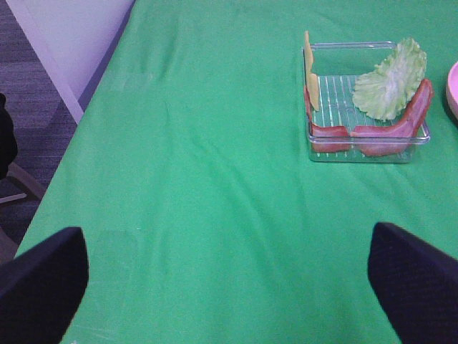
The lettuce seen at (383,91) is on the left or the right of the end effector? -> Right
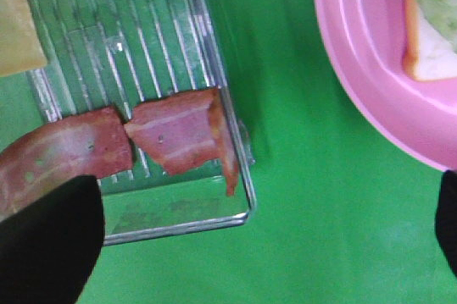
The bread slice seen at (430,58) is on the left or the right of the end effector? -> Right
